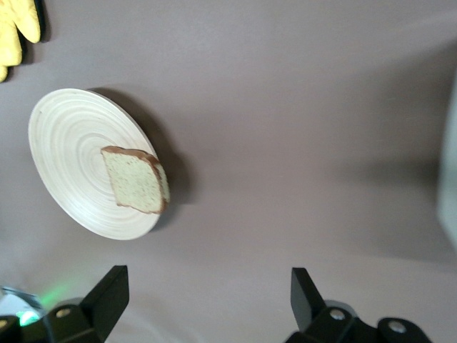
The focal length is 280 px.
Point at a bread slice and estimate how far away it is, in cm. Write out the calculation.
Position in the image: (136, 171)
Opposite edges: (128, 149), (148, 213)
Size in the image = √((148 − 128)² + (213 − 149)²) = 67 px
True size ≈ 11.3 cm
Depth = focal length × true size / size in the image = 280 × 11.3 / 67 = 47.2 cm
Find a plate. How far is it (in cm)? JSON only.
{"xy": [73, 123], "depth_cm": 49.6}
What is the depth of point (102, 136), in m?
0.494
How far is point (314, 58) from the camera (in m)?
0.340
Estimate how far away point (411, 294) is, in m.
0.422
